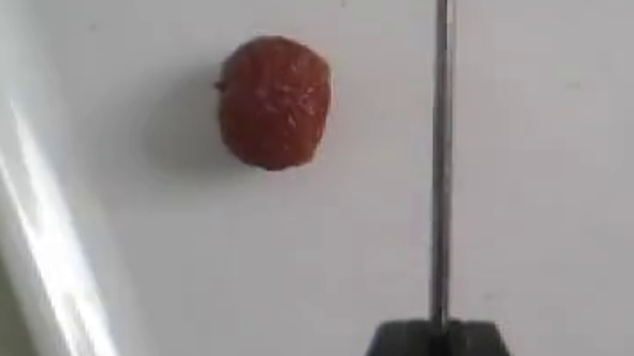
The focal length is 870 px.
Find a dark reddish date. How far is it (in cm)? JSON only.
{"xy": [273, 86], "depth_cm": 16.8}
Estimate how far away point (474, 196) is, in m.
0.19
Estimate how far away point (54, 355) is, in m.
0.19
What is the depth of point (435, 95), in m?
0.19
